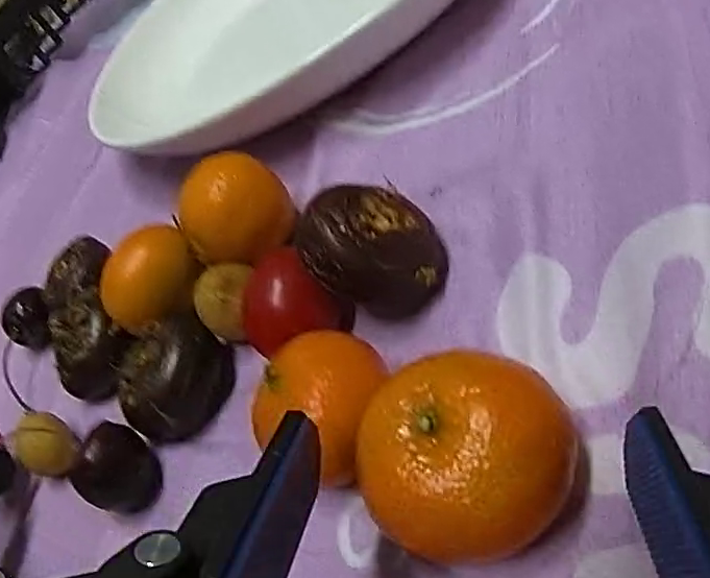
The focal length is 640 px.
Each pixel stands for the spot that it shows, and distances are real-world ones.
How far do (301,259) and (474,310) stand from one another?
0.048 metres

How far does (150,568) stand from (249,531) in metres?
0.016

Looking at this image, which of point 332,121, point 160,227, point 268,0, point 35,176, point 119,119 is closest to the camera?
point 160,227

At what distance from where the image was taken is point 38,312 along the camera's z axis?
10.60 inches

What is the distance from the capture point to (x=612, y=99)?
179 millimetres

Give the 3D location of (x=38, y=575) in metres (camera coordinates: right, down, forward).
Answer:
(-0.125, 0.107, 0.206)

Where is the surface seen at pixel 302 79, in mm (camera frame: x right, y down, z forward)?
(-20, -73, 219)

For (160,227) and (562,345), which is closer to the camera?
(562,345)

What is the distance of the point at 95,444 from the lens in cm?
18.6

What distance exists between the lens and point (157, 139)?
0.246 metres

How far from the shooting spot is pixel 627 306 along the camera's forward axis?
5.54 inches

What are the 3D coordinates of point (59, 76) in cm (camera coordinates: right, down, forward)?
(-28.8, -19.2, 54.1)

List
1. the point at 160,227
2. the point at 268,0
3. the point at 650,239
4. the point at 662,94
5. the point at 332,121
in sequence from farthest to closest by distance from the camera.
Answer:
the point at 268,0 > the point at 332,121 > the point at 160,227 > the point at 662,94 > the point at 650,239

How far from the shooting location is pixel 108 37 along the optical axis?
1.782ft

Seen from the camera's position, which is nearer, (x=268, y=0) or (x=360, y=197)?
(x=360, y=197)

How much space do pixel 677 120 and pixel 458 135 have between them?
0.074 metres

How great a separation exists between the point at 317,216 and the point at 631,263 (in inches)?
3.23

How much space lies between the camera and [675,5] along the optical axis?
18.6 centimetres

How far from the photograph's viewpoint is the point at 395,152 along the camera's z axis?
22.1 cm

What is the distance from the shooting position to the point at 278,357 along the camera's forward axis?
0.156m

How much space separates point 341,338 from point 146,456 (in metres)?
0.085

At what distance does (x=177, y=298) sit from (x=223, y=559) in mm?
144

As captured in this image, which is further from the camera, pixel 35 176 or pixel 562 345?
pixel 35 176
